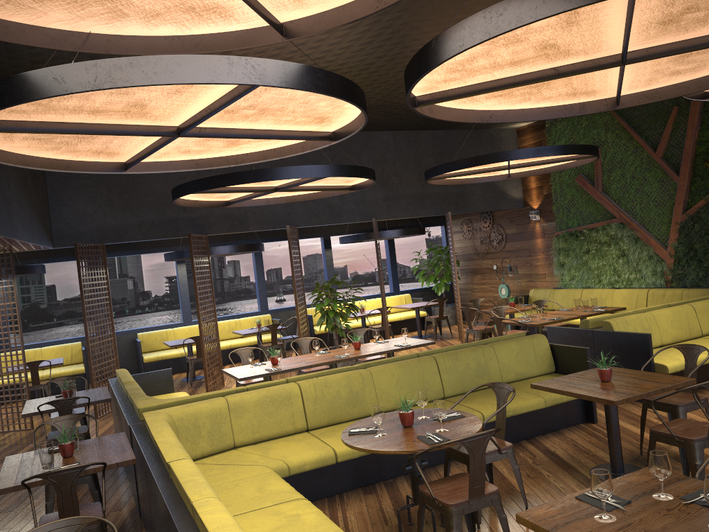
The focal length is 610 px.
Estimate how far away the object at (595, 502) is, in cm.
283.6
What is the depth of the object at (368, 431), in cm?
441.9
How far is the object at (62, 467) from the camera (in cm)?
430.1
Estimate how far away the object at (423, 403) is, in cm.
460.1
